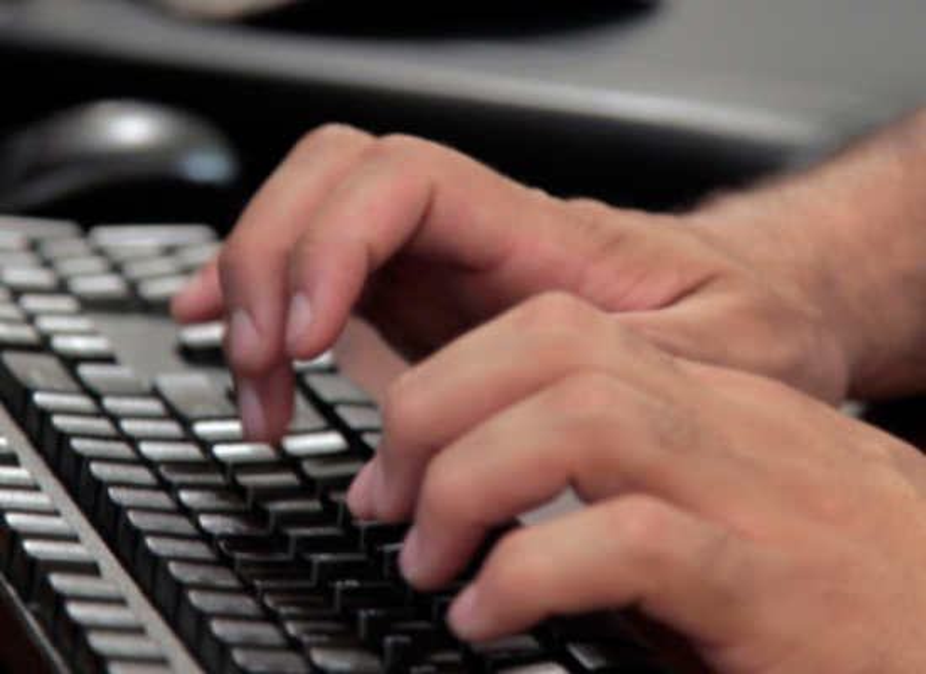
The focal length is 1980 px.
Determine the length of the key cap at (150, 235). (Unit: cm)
3.4

